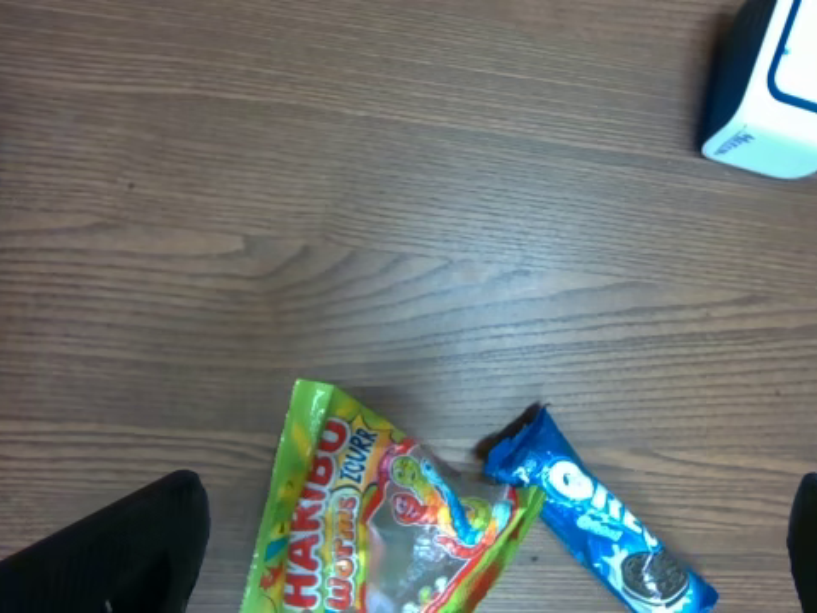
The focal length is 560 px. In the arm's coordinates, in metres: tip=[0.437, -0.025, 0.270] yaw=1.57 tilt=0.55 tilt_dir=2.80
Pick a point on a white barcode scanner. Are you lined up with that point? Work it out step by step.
White barcode scanner: pixel (807, 48)
Where the gripper would land: (404, 383)
Offset right in the image ≈ 0.241 m
Offset up in the image ≈ 0.214 m
Image right, in the arm's axes = (cos(yaw), sin(yaw)) = (cos(1.57), sin(1.57)) = (0.001, 1.000)
Image up, in the arm's axes = (-sin(yaw), cos(yaw)) = (-1.000, 0.001)
Move = offset right * image right + offset up * image up = 0.241 * (0.001, 1.000) + 0.214 * (-1.000, 0.001) = (-0.214, 0.241) m
Goal = tip + move = (0.437, -0.025) + (-0.214, 0.241) = (0.223, 0.216) m
Distance to move = sqrt((-0.214)^2 + 0.241^2) = 0.322 m
Lined up (within 0.02 m)? 0.322 >= 0.02, so no
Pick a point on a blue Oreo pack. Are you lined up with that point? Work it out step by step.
Blue Oreo pack: pixel (611, 544)
Where the gripper would land: (404, 383)
Offset right in the image ≈ 0.131 m
Offset up in the image ≈ -0.100 m
Image right, in the arm's axes = (cos(yaw), sin(yaw)) = (cos(1.57), sin(1.57)) = (0.001, 1.000)
Image up, in the arm's axes = (-sin(yaw), cos(yaw)) = (-1.000, 0.001)
Move = offset right * image right + offset up * image up = 0.131 * (0.001, 1.000) + (-0.100) * (-1.000, 0.001) = (0.100, 0.131) m
Goal = tip + move = (0.437, -0.025) + (0.100, 0.131) = (0.537, 0.106) m
Distance to move = sqrt(0.100^2 + 0.131^2) = 0.165 m
Lined up (within 0.02 m)? 0.165 >= 0.02, so no
